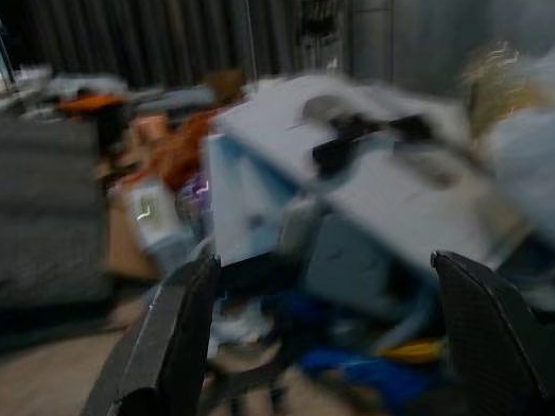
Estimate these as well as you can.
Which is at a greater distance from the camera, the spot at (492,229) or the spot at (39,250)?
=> the spot at (39,250)
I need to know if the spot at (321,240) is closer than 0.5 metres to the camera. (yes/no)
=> yes
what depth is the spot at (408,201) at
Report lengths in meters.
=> 0.211 metres
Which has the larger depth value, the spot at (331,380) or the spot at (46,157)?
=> the spot at (46,157)
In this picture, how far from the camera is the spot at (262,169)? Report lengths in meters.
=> 0.260 metres
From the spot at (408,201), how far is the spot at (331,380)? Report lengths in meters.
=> 0.097 metres
